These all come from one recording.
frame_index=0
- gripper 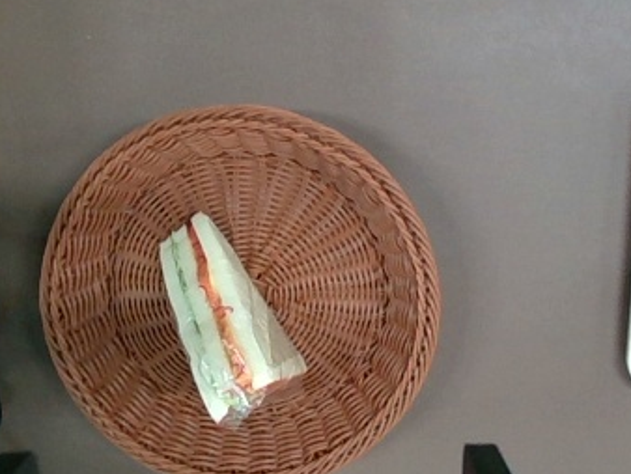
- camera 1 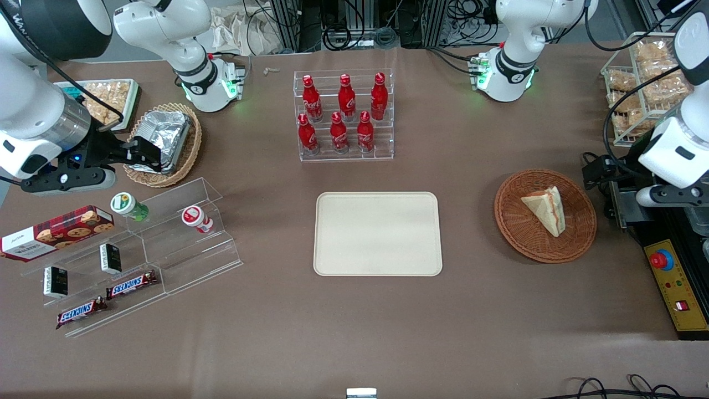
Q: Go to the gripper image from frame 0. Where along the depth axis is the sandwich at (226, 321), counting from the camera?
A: 0.494 m.
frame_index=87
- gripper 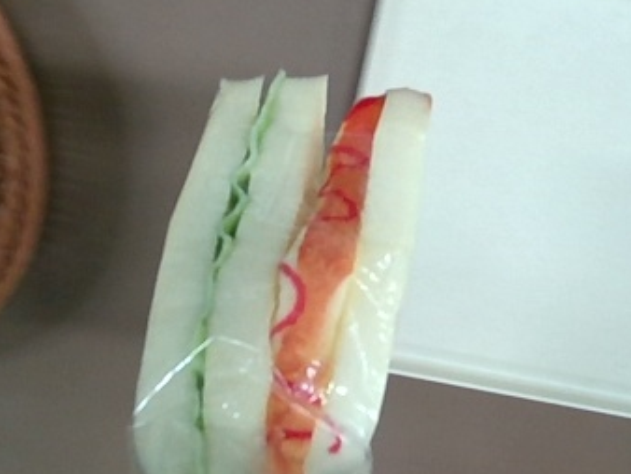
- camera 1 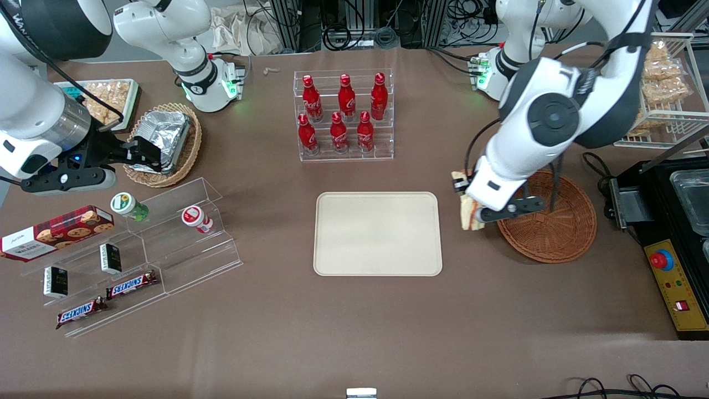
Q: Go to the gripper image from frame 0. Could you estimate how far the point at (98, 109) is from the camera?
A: 0.563 m.
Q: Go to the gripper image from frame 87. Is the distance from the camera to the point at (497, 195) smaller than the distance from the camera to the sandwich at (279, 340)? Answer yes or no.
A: No.
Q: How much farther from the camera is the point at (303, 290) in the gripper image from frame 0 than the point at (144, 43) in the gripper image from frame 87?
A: 0.145 m.
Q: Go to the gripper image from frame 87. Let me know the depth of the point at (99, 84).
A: 0.429 m.
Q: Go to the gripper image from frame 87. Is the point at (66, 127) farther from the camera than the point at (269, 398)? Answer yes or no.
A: Yes.
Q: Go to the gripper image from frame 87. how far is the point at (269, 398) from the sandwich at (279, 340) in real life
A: 0.010 m.
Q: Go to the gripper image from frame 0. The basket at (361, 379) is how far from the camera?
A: 0.575 m.
